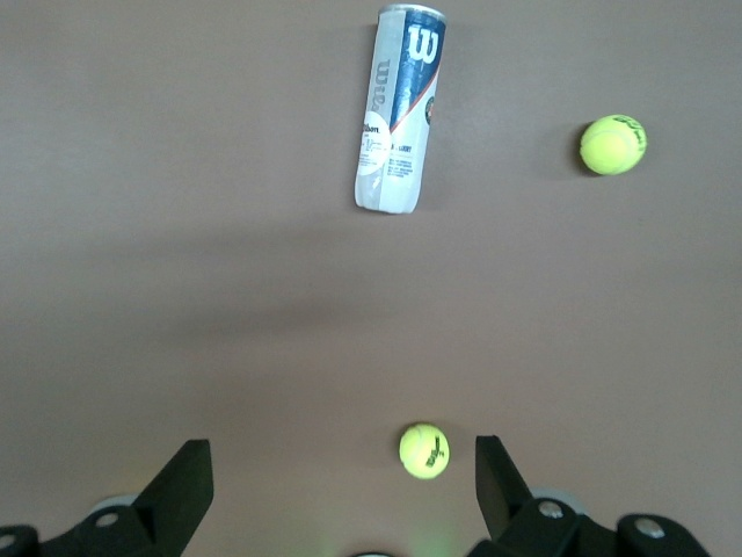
Operator: how far is the can away from the gripper tips
[millimeters] Answer in a sentence.
Robot: The fingertips are 394 mm from the can.
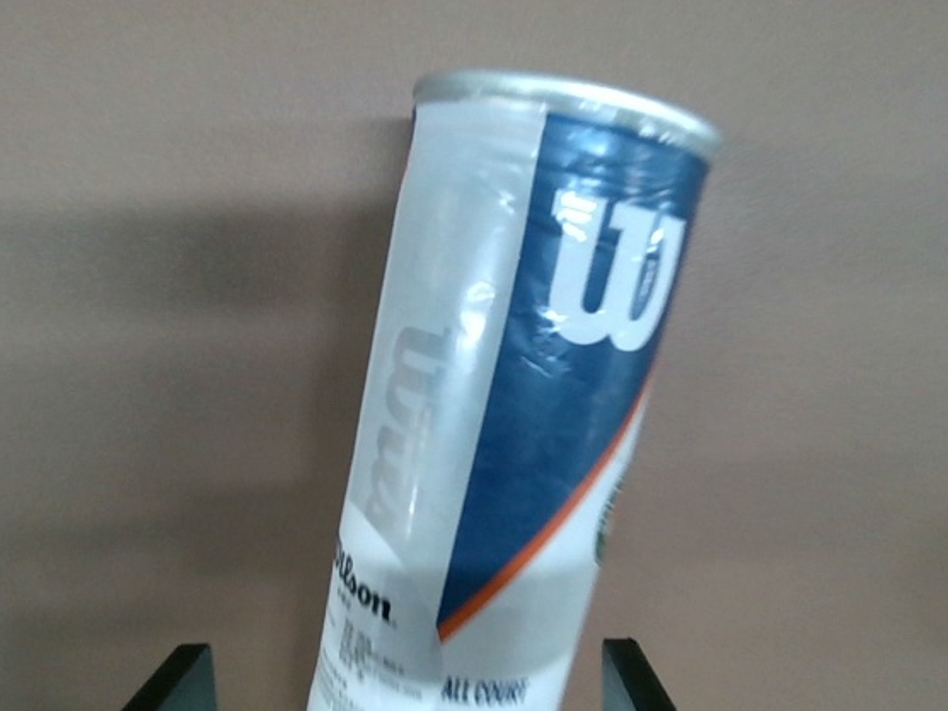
Operator: how far is the can at (500, 461) away from the gripper tips
[millimeters] Answer in a sentence.
Robot: The fingertips are 59 mm from the can at (500, 461).
